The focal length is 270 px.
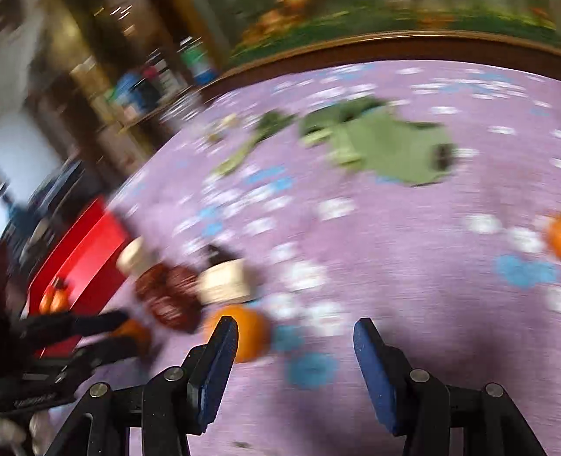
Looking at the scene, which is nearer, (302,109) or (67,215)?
(302,109)

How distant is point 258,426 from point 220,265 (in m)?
0.111

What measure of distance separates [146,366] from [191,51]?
1.587 metres

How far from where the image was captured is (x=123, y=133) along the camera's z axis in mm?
1867

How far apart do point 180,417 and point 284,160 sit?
27.6cm

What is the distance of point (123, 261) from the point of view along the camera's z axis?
0.814ft

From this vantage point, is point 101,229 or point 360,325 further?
point 101,229

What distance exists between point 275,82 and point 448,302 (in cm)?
60.5

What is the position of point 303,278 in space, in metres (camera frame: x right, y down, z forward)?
(0.016, 0.035, 0.181)

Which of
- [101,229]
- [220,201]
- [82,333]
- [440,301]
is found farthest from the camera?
[101,229]

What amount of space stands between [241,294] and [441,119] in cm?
28.6

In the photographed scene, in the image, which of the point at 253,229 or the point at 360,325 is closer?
the point at 360,325

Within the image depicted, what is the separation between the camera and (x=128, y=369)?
0.183 meters

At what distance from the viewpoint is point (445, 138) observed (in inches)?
8.80

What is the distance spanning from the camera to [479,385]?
0.294 ft

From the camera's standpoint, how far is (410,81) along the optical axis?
354mm

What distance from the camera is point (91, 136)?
2951 millimetres

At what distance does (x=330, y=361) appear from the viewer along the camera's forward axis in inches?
5.28

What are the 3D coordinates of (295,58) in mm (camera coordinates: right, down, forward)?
(60, -819, 1096)

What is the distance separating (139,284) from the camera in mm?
212

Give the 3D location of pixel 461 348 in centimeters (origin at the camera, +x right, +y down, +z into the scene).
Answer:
(9.6, 6.2, 10.7)

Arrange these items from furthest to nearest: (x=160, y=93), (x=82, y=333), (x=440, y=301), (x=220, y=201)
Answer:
(x=160, y=93), (x=220, y=201), (x=82, y=333), (x=440, y=301)

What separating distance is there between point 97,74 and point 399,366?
8.023 feet
